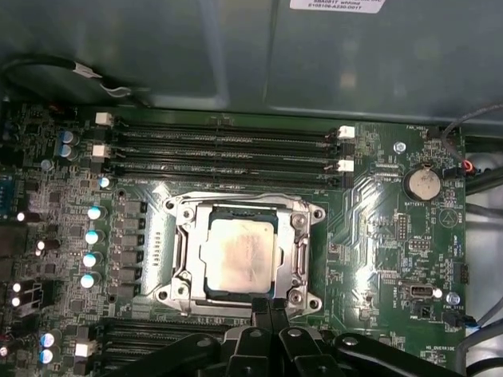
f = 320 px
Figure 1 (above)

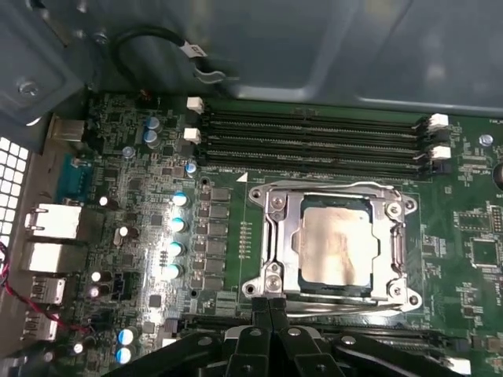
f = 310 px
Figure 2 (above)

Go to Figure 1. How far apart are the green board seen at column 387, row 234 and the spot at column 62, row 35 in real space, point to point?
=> 205 mm.
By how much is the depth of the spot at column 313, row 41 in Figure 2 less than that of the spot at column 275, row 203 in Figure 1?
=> 46 mm.
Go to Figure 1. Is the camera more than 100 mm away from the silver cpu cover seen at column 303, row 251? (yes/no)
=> Yes.
